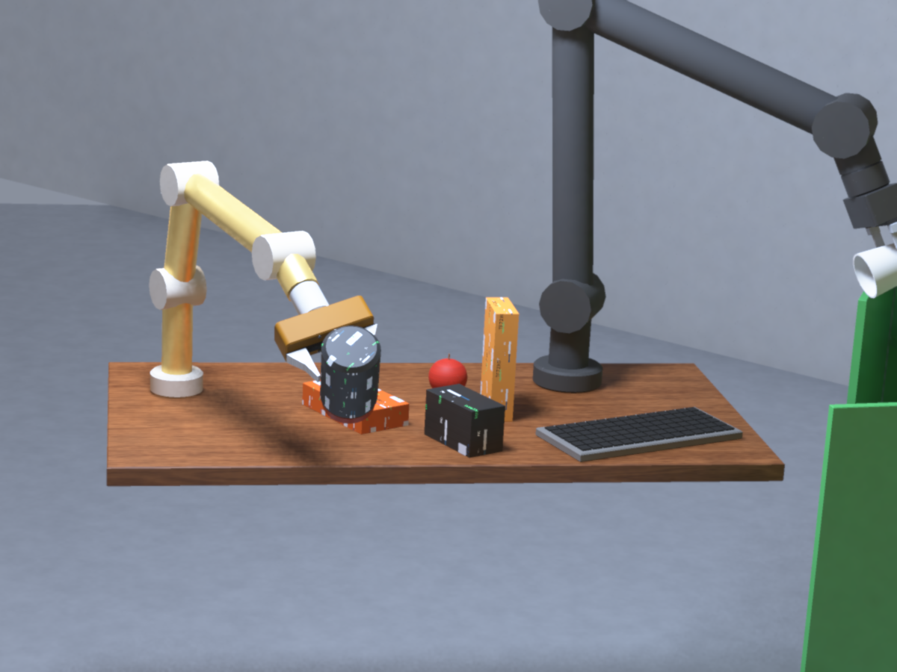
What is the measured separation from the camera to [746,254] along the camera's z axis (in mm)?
6010

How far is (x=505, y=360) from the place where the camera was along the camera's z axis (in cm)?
317.9

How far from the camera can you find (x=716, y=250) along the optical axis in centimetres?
607.0

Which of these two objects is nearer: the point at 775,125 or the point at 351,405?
the point at 351,405

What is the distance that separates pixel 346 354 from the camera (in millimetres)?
2743

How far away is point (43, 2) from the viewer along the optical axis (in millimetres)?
7637

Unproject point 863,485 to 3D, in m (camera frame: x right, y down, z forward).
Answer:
(0.582, 0.210, 2.843)

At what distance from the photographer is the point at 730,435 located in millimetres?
3172

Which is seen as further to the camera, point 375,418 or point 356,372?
point 375,418

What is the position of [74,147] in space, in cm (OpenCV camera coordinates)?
(-141.8, -71.6, 769.1)

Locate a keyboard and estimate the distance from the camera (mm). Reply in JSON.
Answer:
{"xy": [637, 434], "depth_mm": 3131}

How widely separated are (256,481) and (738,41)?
330.9 cm

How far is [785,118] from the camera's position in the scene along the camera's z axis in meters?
3.172

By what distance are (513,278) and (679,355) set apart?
707mm

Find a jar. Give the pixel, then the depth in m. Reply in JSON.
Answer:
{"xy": [350, 374], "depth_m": 2.733}

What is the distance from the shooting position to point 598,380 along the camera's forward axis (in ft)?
11.112

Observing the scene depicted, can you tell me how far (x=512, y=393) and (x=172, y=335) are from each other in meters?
0.548

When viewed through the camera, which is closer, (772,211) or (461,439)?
(461,439)
